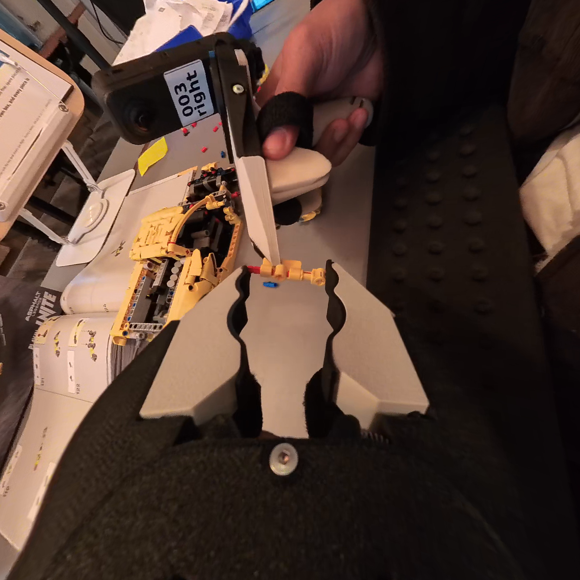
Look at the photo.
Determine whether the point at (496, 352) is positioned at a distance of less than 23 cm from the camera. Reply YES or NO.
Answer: YES.
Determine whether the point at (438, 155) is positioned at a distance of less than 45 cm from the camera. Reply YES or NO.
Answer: YES.
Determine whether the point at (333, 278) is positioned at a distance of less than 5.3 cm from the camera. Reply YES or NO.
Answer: NO.
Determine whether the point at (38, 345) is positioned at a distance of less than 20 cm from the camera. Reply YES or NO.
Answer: NO.
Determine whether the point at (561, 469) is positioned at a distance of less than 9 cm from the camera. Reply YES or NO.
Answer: NO.
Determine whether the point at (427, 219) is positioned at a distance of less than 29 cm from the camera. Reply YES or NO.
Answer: YES.
